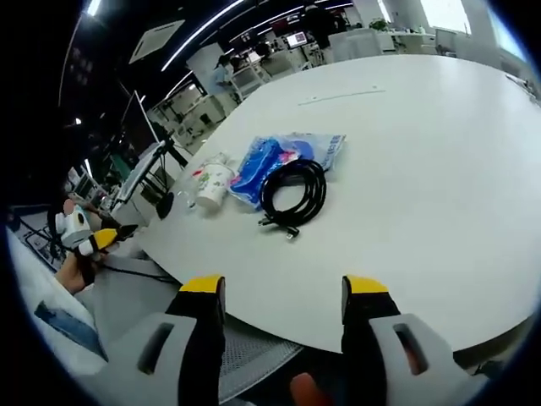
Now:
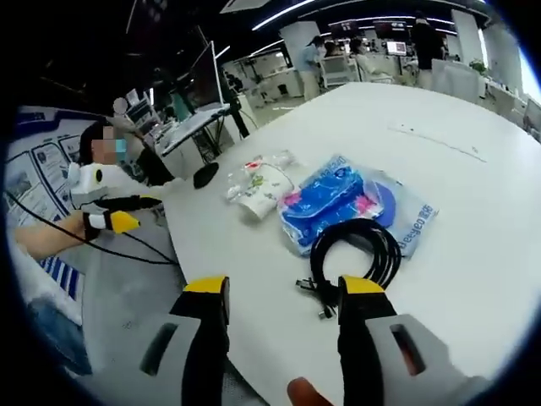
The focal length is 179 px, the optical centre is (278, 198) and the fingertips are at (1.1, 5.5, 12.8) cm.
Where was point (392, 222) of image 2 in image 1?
[313, 155]
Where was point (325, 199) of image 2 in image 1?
[257, 165]
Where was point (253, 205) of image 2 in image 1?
[208, 194]
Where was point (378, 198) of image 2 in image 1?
[295, 149]
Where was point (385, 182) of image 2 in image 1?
[298, 138]
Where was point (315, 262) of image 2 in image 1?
[266, 203]
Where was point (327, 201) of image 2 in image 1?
[258, 166]
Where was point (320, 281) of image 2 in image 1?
[274, 213]
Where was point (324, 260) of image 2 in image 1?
[273, 202]
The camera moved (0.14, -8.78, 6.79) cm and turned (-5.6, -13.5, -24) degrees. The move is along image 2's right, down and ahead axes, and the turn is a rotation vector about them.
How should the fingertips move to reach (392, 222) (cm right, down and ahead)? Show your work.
Match in image 1: (313, 155)
Lens distortion: too large to triangulate
Estimated depth ≈ 20.4 cm
Right of the camera ≈ 15.3 cm
Down from the camera ≈ 3.2 cm
From the fingertips = (right, down, depth) - fingertips = (15.3, 3.2, 20.4) - (1.1, 5.5, 12.8) = (14.2, -2.3, 7.6) cm
Between the fingers? no
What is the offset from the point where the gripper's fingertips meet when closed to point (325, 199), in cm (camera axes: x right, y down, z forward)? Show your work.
Match in image 1: (257, 165)
Lens distortion: small
Without the rotation = (257, 165) rotated by (5.6, 13.5, 24) degrees = (318, 150)
Parallax in y = 150 - 199 = -49 px
Pixels from centre = 150 - 198 = -48 px
Depth = (focal length · move down - pixels from centre · move ahead) / parallax = (179 · (-8.78) - (-48) · 6.79) / (-49) = (-1571.62 - (-325.92)) / (-49) = -1245.7 / (-49) = 25.4 cm
Right of the camera ≈ 6.8 cm
Down from the camera ≈ 0.1 cm
From the fingertips = (right, down, depth) - fingertips = (6.8, 0.1, 25.4) - (1.1, 5.5, 12.8) = (5.7, -5.4, 12.6) cm
Between the fingers? no
